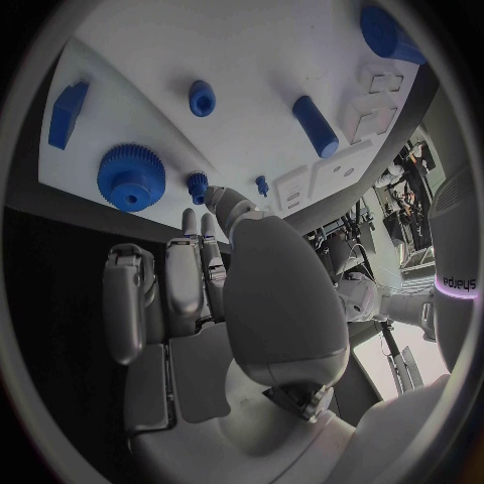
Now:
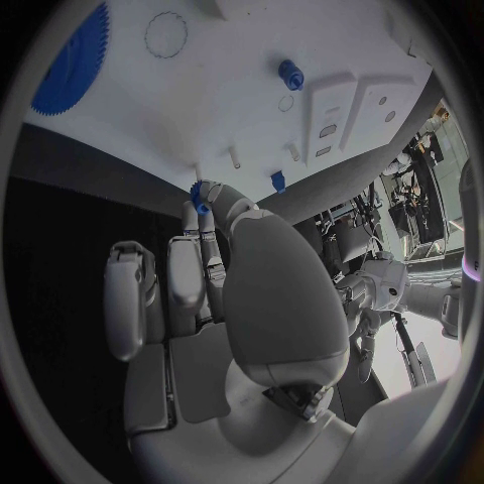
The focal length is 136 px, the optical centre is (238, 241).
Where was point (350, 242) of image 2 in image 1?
[342, 255]
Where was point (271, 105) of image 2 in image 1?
[251, 195]
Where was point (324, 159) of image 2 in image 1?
[296, 207]
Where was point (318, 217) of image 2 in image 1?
[311, 233]
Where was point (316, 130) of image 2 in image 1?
[283, 198]
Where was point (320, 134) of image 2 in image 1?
[287, 199]
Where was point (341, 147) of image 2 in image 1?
[309, 198]
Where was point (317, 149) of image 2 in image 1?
[287, 205]
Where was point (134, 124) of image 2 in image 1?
[175, 213]
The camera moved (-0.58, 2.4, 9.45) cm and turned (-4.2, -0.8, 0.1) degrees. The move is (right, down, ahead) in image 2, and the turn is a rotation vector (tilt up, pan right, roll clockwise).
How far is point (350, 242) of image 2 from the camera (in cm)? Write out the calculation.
Match in image 1: (342, 255)
Lens distortion: too large to triangulate
Depth ≈ 123.7 cm
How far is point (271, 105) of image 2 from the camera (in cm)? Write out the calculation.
Match in image 1: (251, 195)
Lens distortion: too large to triangulate
Depth ≈ 8.9 cm
